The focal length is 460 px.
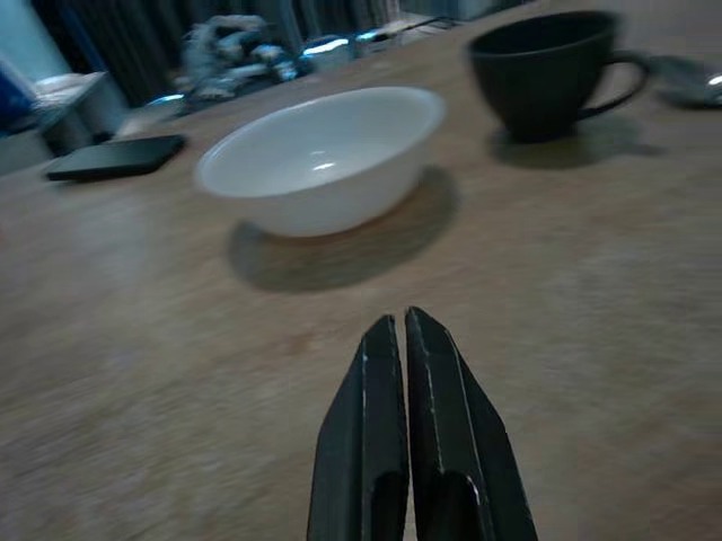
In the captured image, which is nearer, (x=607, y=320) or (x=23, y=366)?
(x=607, y=320)

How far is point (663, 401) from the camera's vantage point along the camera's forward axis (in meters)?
0.143

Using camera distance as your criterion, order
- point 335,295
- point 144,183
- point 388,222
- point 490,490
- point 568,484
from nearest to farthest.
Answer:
point 490,490, point 568,484, point 335,295, point 388,222, point 144,183

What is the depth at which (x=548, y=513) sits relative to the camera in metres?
0.125

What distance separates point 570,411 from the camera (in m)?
0.149

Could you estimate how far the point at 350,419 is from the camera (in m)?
0.070

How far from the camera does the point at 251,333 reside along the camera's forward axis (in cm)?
22.8

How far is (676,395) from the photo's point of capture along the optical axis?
14.4cm

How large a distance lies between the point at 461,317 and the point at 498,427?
0.132m

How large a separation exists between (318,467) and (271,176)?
287 mm

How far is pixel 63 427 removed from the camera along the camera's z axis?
20.4 cm

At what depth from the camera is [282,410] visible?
18.2 centimetres

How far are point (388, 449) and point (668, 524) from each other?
10.0 cm

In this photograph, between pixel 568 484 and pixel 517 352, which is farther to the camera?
pixel 517 352

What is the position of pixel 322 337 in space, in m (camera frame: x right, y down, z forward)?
(-0.019, 0.031, 0.211)

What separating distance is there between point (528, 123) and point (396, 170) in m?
0.113

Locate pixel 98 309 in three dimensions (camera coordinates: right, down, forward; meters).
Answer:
(-0.163, 0.025, 0.283)

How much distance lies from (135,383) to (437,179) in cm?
21.4

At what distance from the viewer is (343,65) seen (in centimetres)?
64.1

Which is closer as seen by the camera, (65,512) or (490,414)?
(490,414)

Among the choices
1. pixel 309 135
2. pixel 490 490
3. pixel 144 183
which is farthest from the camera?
pixel 144 183

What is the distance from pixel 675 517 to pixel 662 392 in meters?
0.041

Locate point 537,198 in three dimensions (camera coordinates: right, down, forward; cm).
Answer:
(9.8, -4.0, 25.9)
